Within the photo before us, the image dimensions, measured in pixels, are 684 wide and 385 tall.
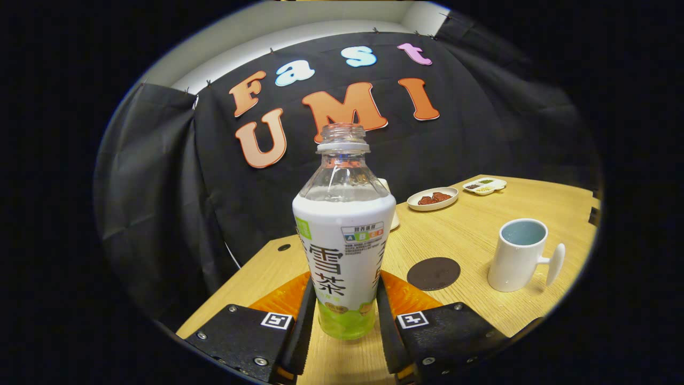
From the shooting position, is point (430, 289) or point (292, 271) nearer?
point (430, 289)

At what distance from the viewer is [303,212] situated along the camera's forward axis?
0.279 ft

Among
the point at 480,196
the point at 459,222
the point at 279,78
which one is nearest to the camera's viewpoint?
the point at 459,222

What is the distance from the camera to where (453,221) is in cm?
37.3

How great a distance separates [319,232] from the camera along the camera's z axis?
8.5 centimetres

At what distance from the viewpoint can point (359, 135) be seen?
0.302 ft

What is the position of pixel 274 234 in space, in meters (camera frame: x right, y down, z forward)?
(-0.360, 0.199, 0.802)

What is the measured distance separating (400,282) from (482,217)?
14.27 inches

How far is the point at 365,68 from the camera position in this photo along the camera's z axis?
2.077 feet

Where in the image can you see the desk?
(469, 235)

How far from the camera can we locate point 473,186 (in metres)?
0.528

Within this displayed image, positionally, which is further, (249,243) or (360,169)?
(249,243)

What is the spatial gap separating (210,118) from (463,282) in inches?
51.25

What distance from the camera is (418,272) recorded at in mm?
241

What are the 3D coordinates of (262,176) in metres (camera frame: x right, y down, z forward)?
(-0.394, -0.125, 0.747)

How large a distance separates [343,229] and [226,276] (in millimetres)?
958

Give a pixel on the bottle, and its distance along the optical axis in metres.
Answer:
[343, 230], 0.081 metres

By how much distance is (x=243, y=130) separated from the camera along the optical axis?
0.706 meters

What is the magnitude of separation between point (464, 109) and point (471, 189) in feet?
1.857
